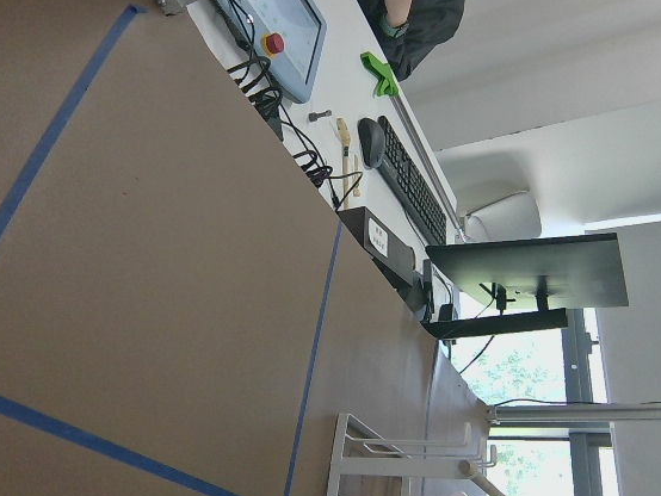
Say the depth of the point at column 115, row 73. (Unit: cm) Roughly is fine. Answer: roughly 47 cm
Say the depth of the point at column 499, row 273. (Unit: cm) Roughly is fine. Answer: roughly 107 cm
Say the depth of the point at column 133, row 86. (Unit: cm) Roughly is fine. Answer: roughly 48 cm
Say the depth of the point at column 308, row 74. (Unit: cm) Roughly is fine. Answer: roughly 93 cm
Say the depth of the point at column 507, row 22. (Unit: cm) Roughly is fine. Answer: roughly 244 cm
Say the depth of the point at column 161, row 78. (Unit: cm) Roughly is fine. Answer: roughly 52 cm
